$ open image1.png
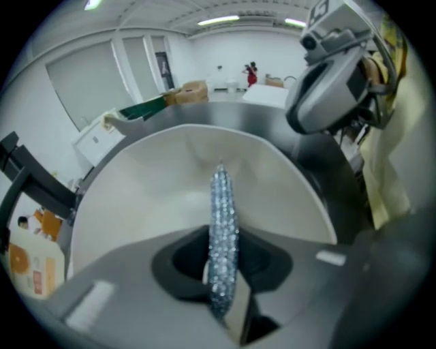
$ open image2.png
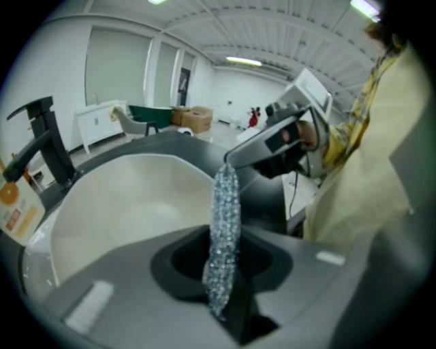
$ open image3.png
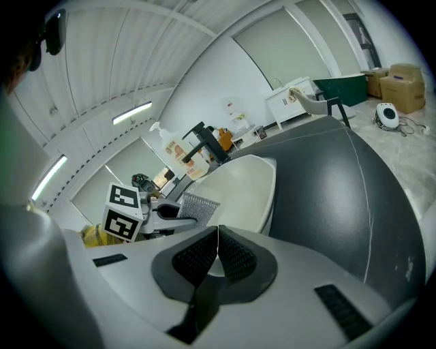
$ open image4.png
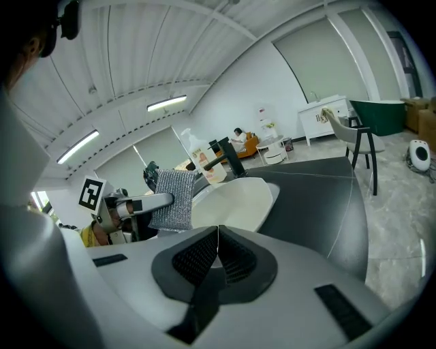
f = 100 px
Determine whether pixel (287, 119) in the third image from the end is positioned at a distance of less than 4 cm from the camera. no
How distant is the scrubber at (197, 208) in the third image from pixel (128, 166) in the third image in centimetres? 428.0 cm
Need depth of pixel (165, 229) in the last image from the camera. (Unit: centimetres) 18.3 cm
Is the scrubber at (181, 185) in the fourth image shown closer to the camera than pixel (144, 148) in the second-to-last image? yes
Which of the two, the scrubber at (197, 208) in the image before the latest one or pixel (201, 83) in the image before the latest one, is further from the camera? pixel (201, 83) in the image before the latest one
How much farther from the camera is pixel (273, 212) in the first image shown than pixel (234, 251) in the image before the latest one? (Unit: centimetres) 4.1 cm
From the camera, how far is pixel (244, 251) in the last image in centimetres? 6.4 cm
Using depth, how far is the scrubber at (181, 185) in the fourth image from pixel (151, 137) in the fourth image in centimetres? 445.7 cm
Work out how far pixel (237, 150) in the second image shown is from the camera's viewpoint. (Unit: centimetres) 12.5 cm
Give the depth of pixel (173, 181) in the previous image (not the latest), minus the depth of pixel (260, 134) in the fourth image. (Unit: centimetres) 116.2 cm
